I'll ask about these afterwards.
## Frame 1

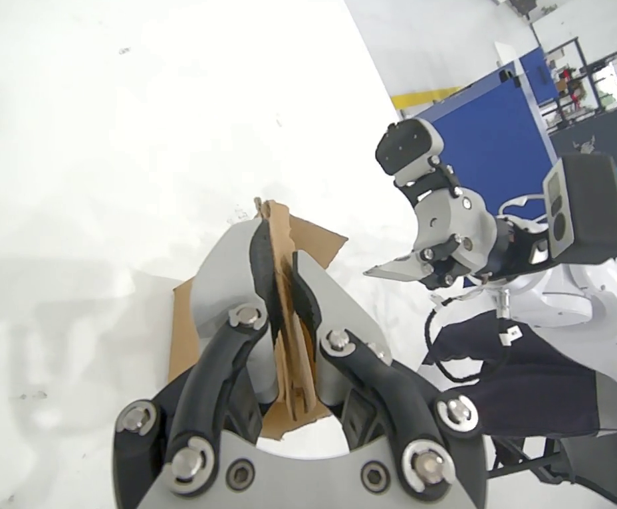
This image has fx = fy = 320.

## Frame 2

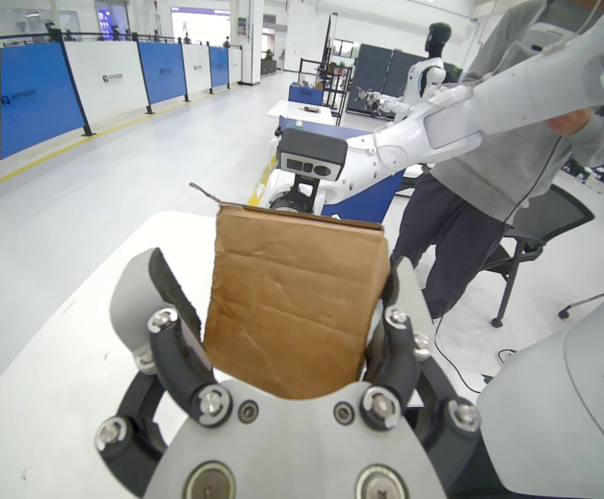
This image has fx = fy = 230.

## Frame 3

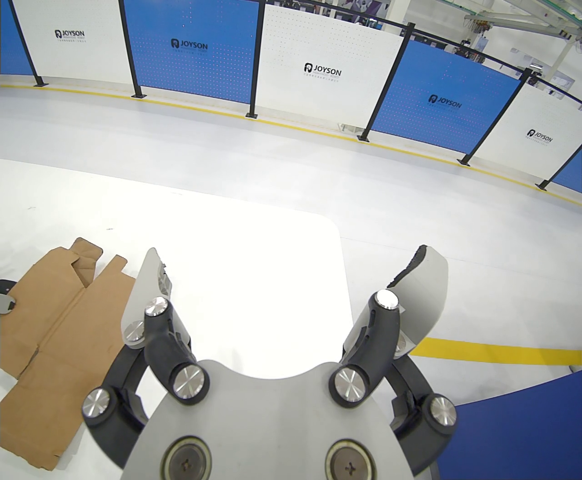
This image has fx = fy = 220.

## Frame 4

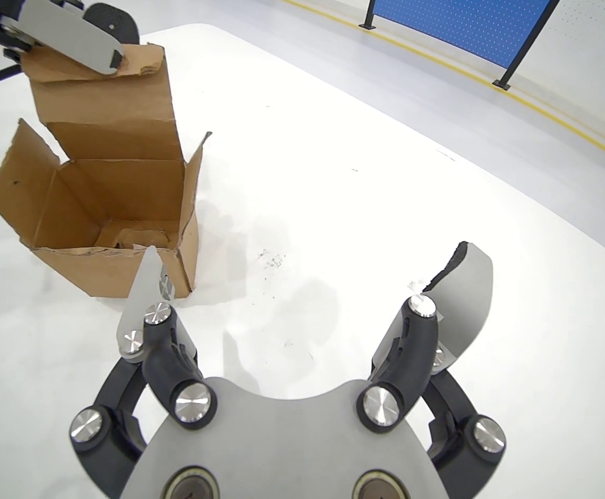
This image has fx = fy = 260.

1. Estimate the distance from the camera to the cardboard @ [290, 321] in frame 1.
4 inches
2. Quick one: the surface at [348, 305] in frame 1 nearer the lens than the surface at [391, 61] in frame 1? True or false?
true
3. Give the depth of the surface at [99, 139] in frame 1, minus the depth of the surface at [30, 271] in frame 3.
-2 inches
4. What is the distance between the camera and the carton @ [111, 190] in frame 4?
8 inches
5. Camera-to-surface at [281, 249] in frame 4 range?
10 inches
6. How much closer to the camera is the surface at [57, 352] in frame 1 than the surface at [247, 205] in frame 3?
12 inches
